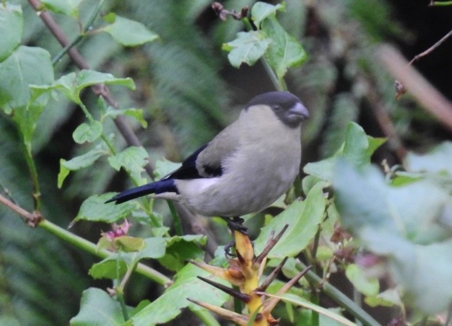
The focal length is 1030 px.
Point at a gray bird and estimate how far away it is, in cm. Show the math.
Position in the image: (238, 163)
Endpoints: (108, 201), (307, 116)
Size in pixels = √((307 - 108)² + (201 - 116)²) = 216 px
Physical size ≈ 14.6 cm
Distance from the camera = focal length · physical size / size in pixels = 1030 · 14.6 / 216 = 69.6 cm
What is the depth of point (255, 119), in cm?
72.4
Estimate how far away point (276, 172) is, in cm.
65.9
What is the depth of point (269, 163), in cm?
67.4
